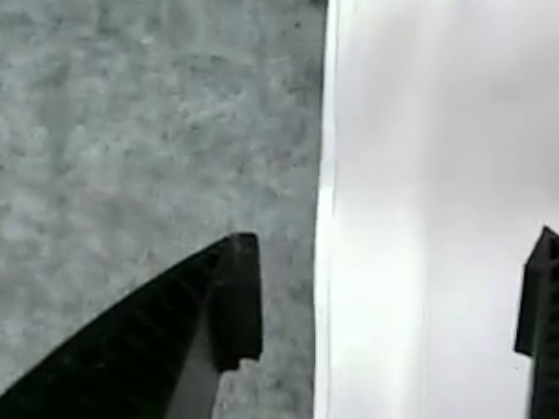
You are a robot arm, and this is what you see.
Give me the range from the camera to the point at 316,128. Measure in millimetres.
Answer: About 150 mm
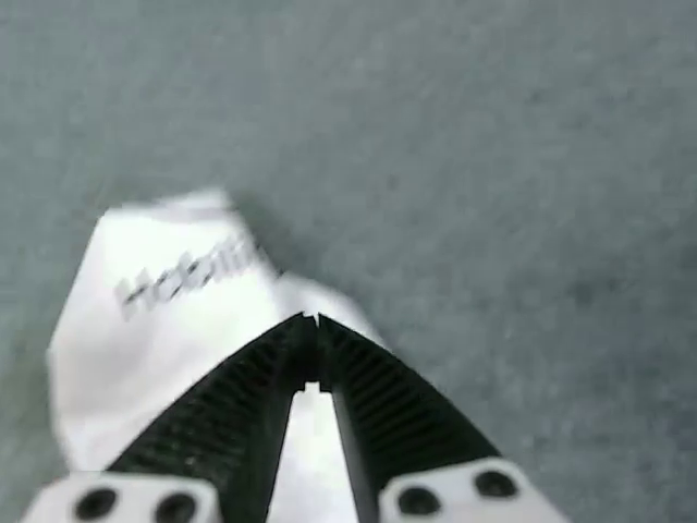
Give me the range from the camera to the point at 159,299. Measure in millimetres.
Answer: About 245 mm
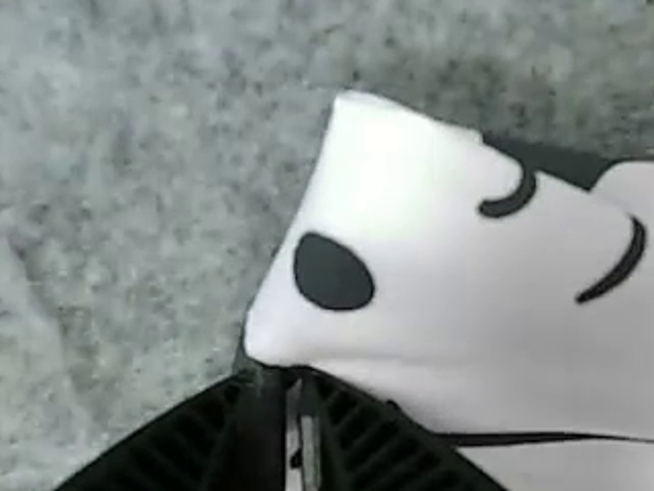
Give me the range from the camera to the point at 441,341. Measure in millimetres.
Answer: About 121 mm
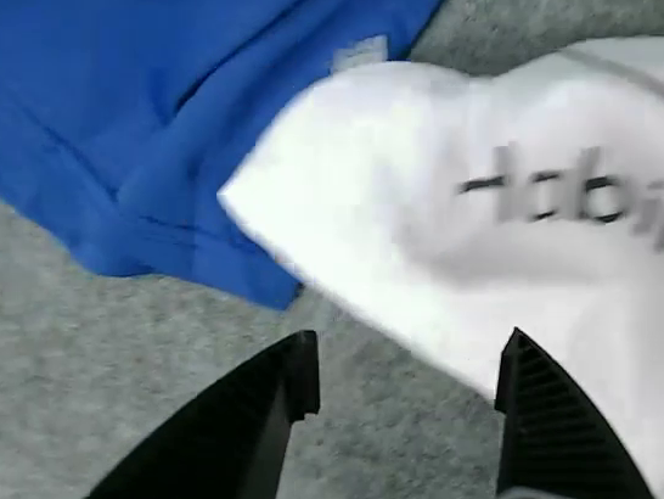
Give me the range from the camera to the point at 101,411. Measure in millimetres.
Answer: About 219 mm
